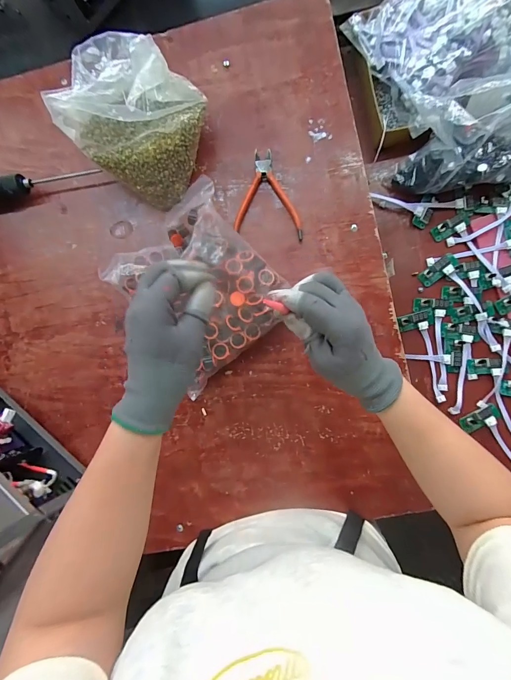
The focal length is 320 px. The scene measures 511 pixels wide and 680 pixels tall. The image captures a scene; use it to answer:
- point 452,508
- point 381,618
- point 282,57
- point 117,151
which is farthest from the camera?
point 282,57

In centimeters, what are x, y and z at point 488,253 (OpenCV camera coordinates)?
(38.9, -14.5, 54.0)

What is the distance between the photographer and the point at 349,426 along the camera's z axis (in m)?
0.47

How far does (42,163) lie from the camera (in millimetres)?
533

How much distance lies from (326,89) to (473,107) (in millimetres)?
220

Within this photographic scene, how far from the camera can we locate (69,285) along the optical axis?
0.52 m

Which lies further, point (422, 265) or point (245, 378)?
point (422, 265)

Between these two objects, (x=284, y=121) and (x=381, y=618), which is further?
(x=284, y=121)

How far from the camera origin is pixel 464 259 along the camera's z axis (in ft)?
1.77

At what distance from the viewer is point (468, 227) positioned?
21.36 inches

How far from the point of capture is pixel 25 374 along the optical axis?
1.697 feet

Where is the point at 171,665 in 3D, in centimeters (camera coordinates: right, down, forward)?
(-5.1, 19.8, 19.6)

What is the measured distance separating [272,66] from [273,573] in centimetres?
65.5

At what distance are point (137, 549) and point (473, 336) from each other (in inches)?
21.88

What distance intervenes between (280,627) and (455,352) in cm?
48.2

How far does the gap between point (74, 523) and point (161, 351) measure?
0.16 meters

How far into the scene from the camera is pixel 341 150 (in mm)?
484

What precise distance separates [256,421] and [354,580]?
0.865 ft

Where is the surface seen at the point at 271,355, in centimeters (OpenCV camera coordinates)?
(2.4, 2.3, 48.2)

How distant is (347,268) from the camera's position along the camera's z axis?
1.551 feet

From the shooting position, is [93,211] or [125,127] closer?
[125,127]

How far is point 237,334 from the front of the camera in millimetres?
447

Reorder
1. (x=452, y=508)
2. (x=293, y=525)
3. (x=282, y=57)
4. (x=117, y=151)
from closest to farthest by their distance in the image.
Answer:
(x=452, y=508) < (x=293, y=525) < (x=117, y=151) < (x=282, y=57)
